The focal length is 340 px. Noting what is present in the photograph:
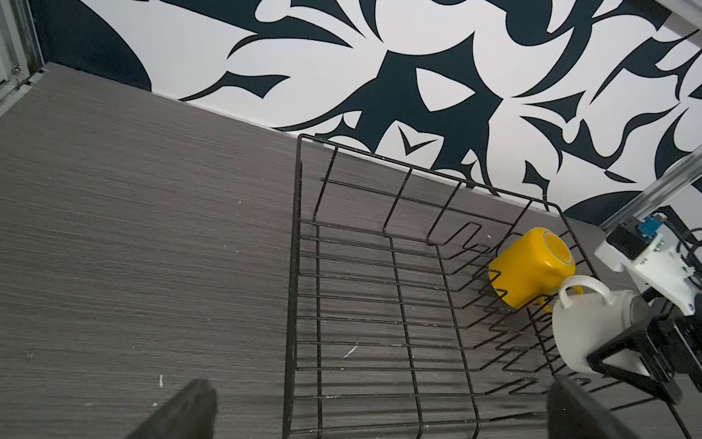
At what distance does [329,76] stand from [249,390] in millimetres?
434

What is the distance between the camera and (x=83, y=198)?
1.348 ft

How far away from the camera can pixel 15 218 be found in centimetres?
37.6

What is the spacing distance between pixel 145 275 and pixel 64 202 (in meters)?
0.122

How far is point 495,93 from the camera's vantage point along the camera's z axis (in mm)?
586

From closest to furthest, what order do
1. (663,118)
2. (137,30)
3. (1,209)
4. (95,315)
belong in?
(95,315)
(1,209)
(137,30)
(663,118)

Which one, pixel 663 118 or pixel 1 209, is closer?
pixel 1 209

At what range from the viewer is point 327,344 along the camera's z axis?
404 mm

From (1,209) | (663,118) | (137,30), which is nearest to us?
(1,209)

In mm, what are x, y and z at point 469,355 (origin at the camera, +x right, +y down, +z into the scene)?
(162, 170, 460)

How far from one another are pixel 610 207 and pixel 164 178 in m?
0.955

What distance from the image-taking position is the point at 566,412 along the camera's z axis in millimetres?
81

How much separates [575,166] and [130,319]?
0.813 m

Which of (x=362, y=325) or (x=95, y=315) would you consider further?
(x=362, y=325)

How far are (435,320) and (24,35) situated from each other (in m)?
0.671

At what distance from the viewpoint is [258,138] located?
56.4cm

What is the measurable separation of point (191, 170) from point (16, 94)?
22.8cm

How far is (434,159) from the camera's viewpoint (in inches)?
27.00

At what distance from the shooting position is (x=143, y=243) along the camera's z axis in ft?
1.326

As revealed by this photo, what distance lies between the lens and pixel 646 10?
483 mm

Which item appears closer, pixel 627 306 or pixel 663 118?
pixel 627 306

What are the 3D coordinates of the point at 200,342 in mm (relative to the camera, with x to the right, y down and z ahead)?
(-150, 115, 365)

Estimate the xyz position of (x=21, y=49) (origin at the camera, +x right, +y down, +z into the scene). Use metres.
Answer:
(-0.448, -0.218, 0.498)
